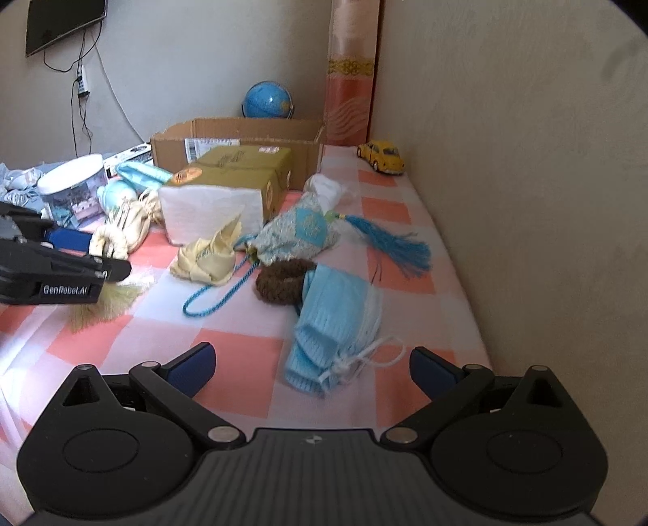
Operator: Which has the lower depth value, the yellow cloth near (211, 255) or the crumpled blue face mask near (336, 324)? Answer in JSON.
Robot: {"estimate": "crumpled blue face mask"}
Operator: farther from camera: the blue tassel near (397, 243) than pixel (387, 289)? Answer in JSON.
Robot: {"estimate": true}
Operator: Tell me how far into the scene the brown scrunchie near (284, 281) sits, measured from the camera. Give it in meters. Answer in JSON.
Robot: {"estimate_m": 0.203}
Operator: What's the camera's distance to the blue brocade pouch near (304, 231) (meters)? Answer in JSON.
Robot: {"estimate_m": 0.240}
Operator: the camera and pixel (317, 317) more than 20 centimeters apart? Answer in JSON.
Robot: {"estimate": false}
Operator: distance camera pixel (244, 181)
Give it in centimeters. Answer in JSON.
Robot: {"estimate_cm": 23.3}
